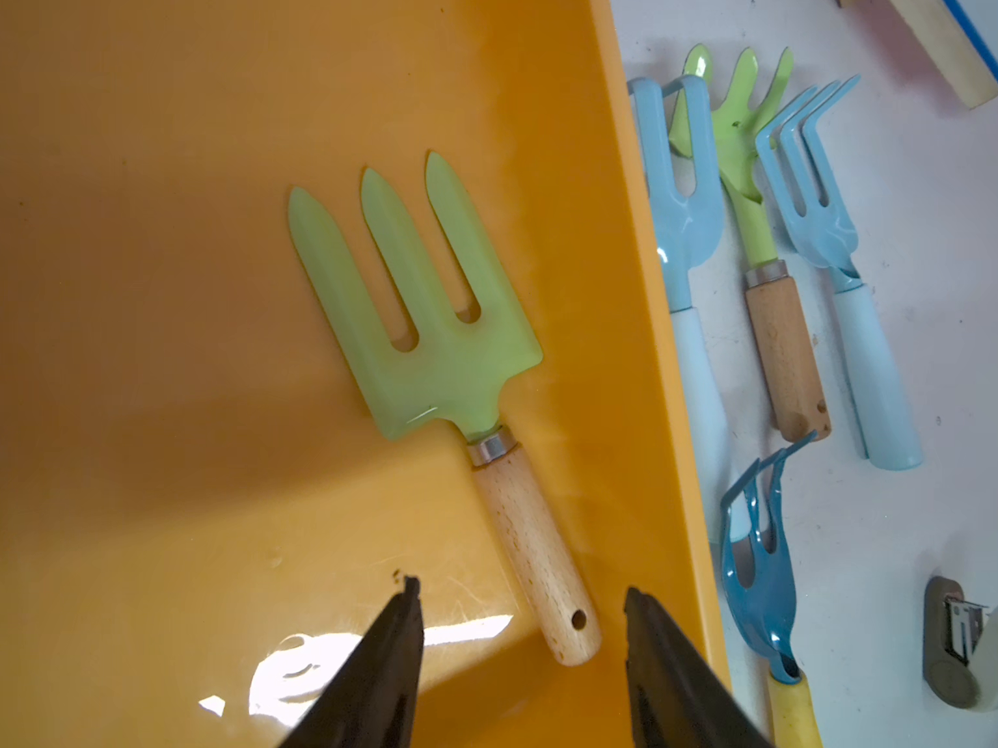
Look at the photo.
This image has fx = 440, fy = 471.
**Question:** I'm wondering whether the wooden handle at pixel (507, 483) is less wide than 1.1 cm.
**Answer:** No.

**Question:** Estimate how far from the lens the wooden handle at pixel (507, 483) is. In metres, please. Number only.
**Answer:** 0.163

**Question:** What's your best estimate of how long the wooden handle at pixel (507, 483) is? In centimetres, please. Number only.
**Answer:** 7.9

